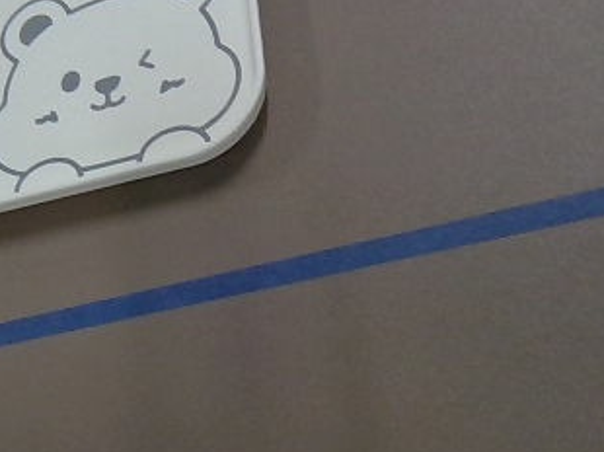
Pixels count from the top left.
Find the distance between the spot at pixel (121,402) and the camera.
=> Approximately 0.324 m.
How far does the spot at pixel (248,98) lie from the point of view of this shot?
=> The depth is 0.354 m.
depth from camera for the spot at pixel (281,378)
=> It's about 0.313 m away.
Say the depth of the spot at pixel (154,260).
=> Roughly 0.346 m from the viewpoint.
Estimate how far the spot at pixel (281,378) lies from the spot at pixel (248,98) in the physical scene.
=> Roughly 0.112 m in a straight line.
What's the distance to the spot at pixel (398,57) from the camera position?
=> Estimated at 0.355 m.
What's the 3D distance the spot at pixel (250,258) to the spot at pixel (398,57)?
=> Around 0.096 m, point to point.
